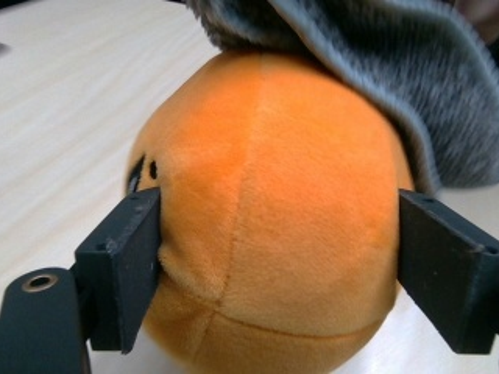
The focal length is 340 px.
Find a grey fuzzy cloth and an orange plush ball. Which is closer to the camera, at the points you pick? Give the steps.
Grey fuzzy cloth: at (401, 49), depth: about 12.2 cm
Orange plush ball: at (267, 151), depth: about 7.8 cm
Compare the depths: 7.8 < 12.2
Answer: orange plush ball
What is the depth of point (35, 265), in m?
0.183
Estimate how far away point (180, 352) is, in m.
0.085
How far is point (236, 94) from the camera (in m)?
0.088
